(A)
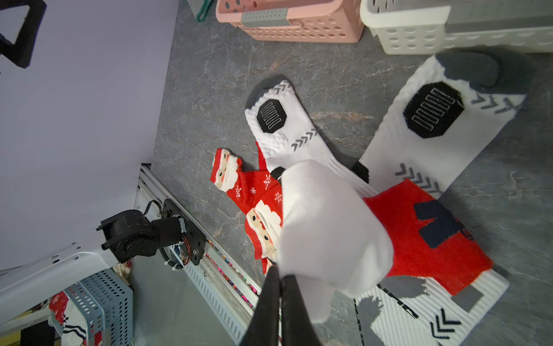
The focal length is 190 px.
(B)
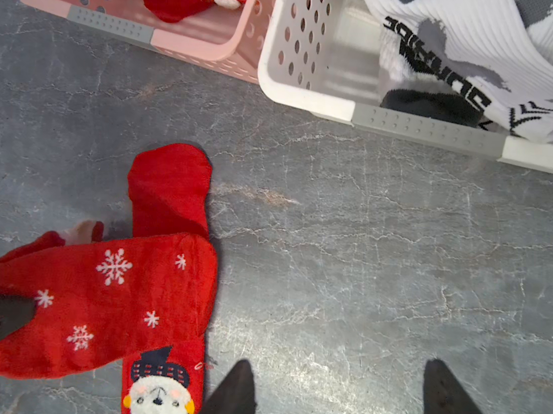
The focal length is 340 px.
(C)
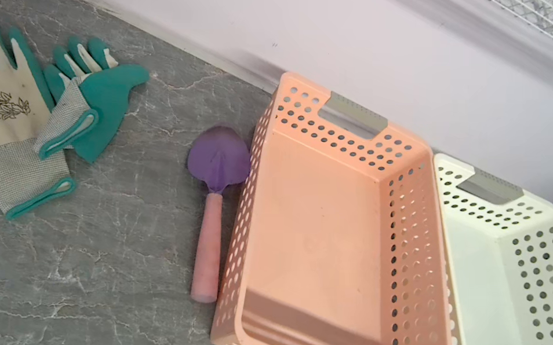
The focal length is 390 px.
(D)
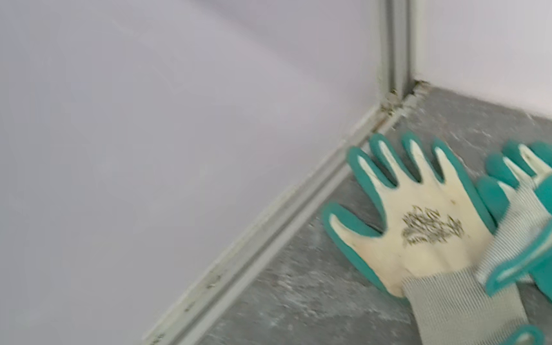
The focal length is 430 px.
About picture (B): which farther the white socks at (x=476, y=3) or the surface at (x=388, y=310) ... surface at (x=388, y=310)
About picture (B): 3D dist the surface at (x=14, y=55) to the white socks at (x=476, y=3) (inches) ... 18.8
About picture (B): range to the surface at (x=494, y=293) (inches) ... 8.6
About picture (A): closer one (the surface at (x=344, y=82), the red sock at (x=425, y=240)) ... red sock at (x=425, y=240)
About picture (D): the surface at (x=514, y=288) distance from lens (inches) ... 9.5
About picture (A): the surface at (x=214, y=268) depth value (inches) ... 16.4
